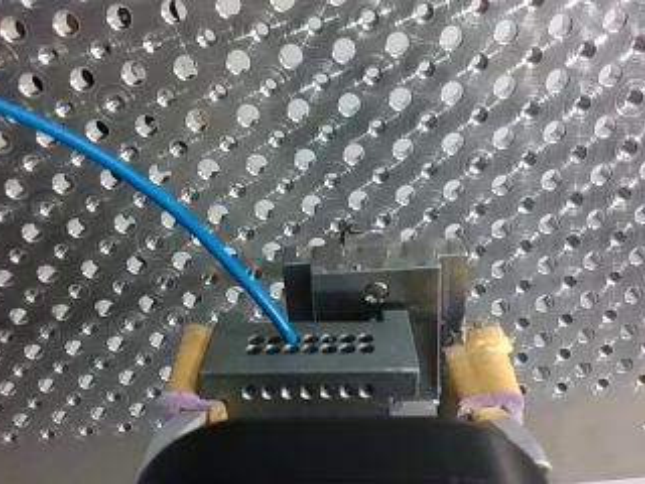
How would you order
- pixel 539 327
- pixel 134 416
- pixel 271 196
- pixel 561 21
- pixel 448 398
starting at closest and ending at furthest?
1. pixel 448 398
2. pixel 561 21
3. pixel 271 196
4. pixel 539 327
5. pixel 134 416

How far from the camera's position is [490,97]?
23.3 cm

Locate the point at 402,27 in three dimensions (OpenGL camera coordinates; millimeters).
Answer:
(29, 78, -223)

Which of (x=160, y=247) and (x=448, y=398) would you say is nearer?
(x=448, y=398)

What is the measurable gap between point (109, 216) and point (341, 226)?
9.7 cm

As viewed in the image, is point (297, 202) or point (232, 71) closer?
point (232, 71)

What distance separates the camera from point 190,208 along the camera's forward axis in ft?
0.837

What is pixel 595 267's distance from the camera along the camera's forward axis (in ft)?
0.866

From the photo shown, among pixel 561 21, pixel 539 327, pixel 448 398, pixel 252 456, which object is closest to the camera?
pixel 252 456

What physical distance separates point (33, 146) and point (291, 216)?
0.105 meters

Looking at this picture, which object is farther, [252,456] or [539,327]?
[539,327]

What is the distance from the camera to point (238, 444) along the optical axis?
0.083m

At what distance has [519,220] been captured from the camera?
25.5 centimetres

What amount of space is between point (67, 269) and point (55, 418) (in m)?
0.087

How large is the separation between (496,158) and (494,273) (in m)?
0.053

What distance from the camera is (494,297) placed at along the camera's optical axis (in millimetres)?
271

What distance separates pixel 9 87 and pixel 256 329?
0.558 ft

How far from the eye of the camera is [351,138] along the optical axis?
241mm

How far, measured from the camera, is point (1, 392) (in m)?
0.298

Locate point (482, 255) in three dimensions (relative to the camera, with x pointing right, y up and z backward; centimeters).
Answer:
(7.0, -0.6, -26.2)

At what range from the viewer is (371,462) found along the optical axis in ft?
0.255

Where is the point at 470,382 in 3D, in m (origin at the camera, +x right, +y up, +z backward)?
(0.028, -0.027, -0.115)

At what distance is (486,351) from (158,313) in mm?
191
